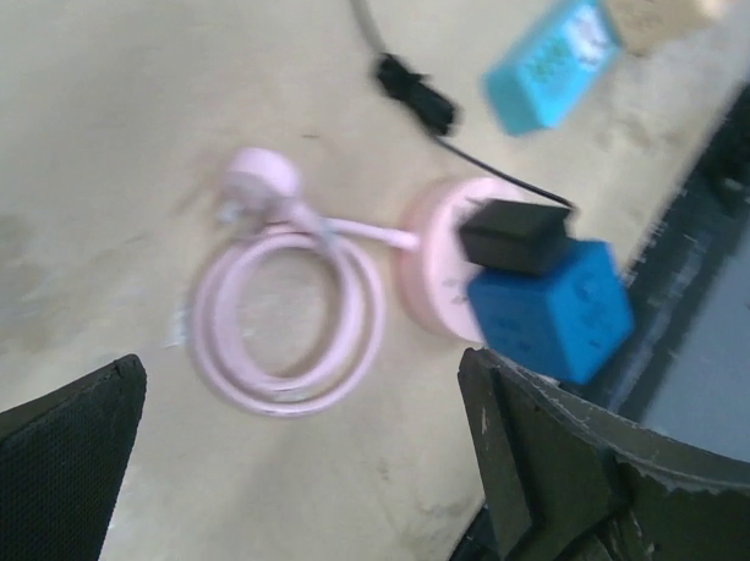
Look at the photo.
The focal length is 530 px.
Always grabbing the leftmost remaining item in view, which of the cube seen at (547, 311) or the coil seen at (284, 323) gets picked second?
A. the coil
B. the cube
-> B.
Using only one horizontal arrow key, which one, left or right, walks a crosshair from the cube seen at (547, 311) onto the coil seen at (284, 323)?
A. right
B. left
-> B.
